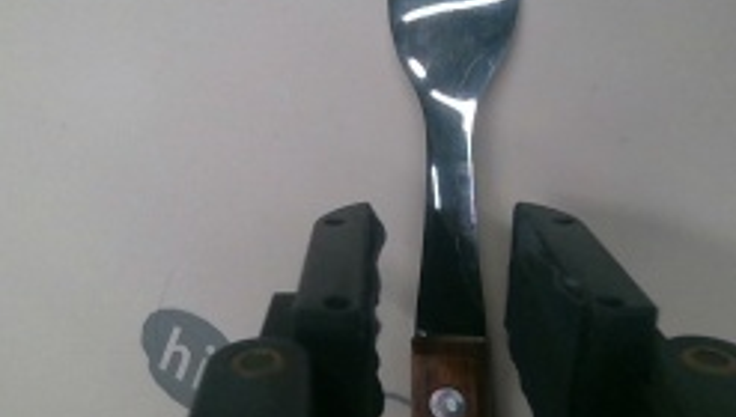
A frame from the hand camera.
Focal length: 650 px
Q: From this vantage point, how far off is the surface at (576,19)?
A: 114mm
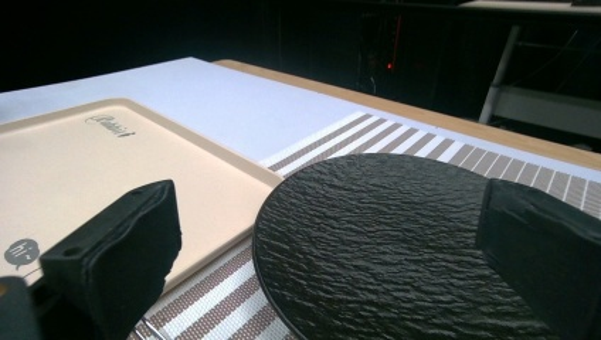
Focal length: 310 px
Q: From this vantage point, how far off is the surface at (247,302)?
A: 190mm
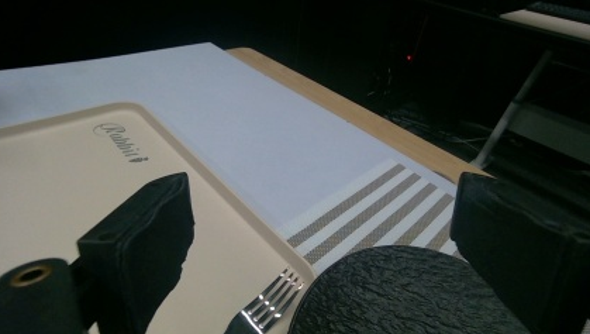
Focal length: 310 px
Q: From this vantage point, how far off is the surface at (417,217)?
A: 328mm
